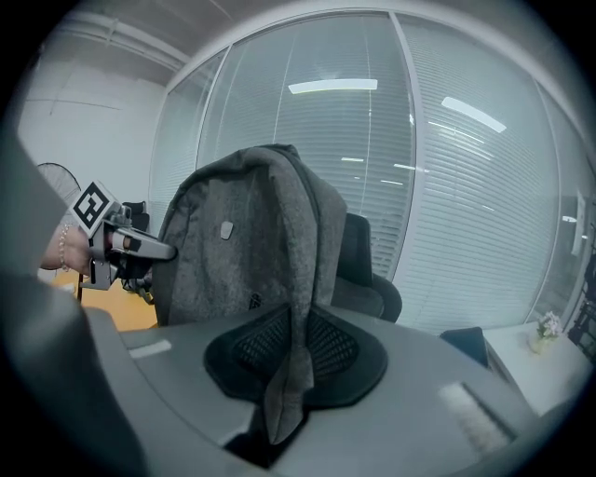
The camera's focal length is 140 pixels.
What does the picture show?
A fisheye view of an office shows a backpack in front of glass partitions with blinds, with a hand-held gripper bearing a square marker at the left.
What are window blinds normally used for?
They are used to control light and give privacy.
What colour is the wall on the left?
White or pale grey
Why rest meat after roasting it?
Resting lets the juices settle so the meat stays moist when it is cut.
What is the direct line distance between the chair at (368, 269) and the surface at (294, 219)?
about 29 centimetres
